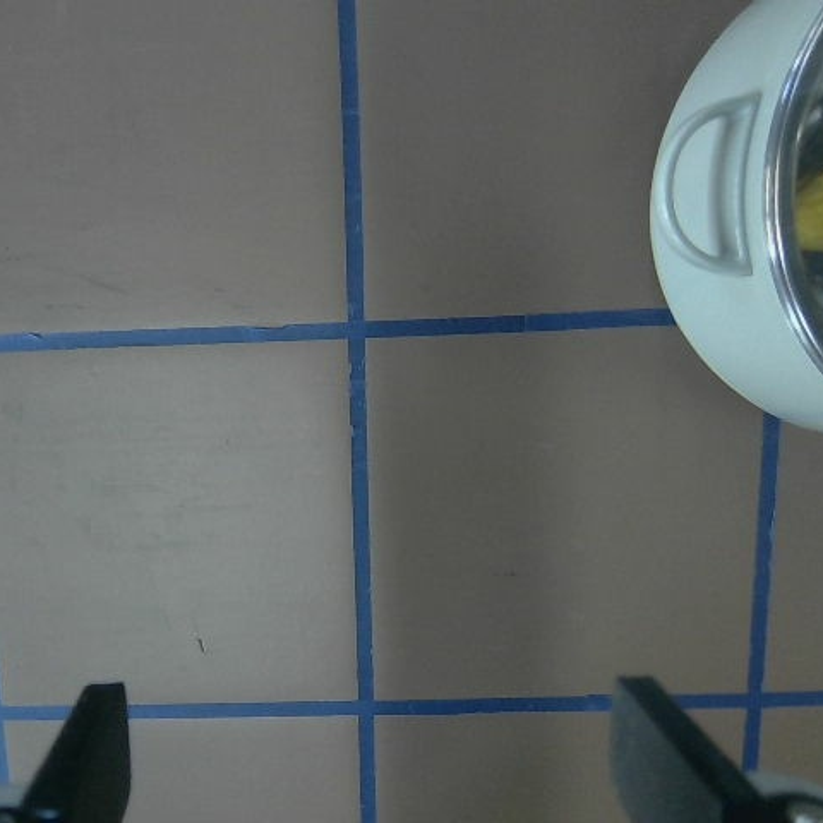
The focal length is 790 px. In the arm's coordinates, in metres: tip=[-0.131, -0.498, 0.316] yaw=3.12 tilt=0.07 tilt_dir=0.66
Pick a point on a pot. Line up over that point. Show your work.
Pot: pixel (726, 328)
Spot straight below the gripper: (350, 432)
Offset right in the image ≈ 0.177 m
Offset up in the image ≈ 0.065 m
Image right, in the arm's axes = (cos(yaw), sin(yaw)) = (cos(3.12), sin(3.12)) = (-1.000, 0.022)
Image up, in the arm's axes = (-sin(yaw), cos(yaw)) = (-0.022, -1.000)
Move = offset right × image right + offset up × image up = 0.177 × (-1.000, 0.022) + 0.065 × (-0.022, -1.000) = (-0.178, -0.061) m
Goal = tip + move = (-0.131, -0.498) + (-0.178, -0.061) = (-0.309, -0.559) m
Distance to move = √((-0.178)² + (-0.061)²) = 0.188 m
Lined up before the move (within 0.02 m)? 0.188 ≥ 0.02, so no
